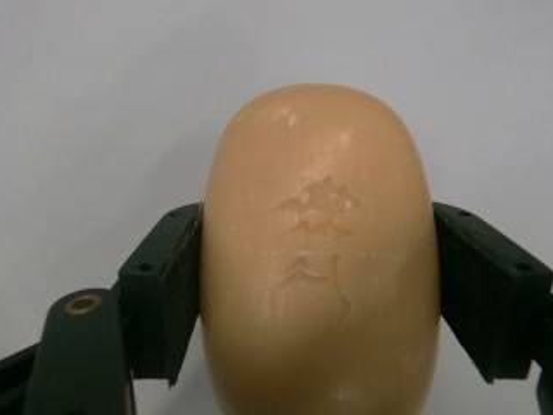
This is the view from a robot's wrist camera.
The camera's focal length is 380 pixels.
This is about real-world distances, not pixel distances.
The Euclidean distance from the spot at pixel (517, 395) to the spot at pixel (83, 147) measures 18.6 centimeters.
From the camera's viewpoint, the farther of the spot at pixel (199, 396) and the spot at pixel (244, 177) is the spot at pixel (199, 396).
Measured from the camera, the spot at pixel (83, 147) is 15.6 centimeters away.
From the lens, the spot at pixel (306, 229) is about 7.3 centimeters away.
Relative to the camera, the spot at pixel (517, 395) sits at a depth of 12.5 centimeters.
